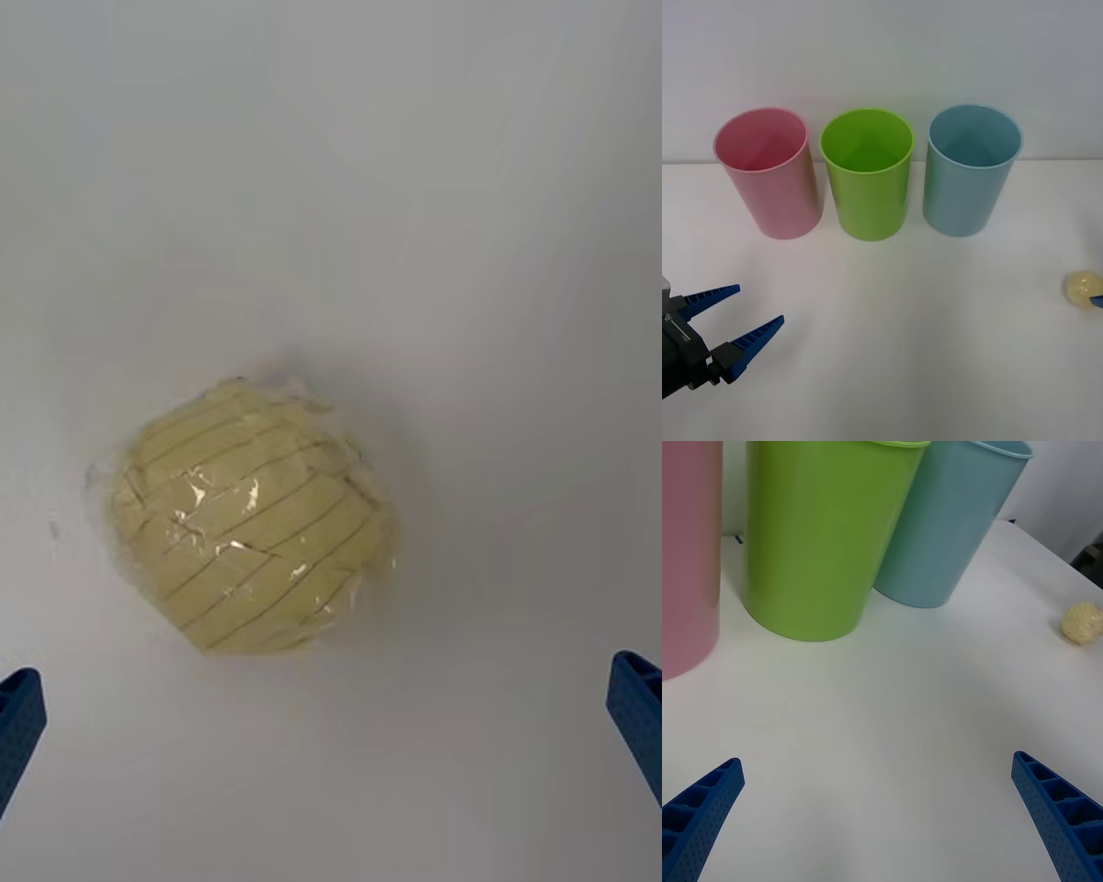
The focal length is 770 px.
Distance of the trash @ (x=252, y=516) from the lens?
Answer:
16.5 cm
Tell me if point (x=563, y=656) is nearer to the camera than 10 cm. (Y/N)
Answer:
N
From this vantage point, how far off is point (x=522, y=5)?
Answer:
23.2 cm
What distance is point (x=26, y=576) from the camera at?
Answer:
21.6 cm
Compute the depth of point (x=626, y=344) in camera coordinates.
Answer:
22.8 cm
